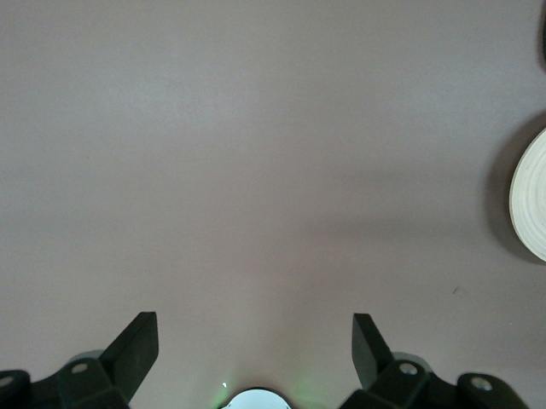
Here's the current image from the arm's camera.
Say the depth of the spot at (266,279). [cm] Around 65.1 cm.
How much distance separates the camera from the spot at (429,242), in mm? Approximately 625 mm.
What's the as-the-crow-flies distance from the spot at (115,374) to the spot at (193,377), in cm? Looks like 68.0 cm.
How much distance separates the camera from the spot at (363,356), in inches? Approximately 5.2 in.
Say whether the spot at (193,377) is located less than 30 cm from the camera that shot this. No
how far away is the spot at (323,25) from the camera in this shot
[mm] Looks like 545 mm.
